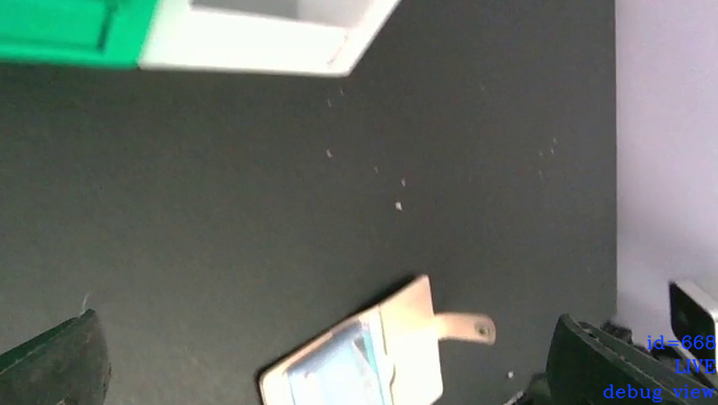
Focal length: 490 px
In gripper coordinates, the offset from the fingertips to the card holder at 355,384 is 0.02 m to the right, 0.19 m down and 0.16 m forward.
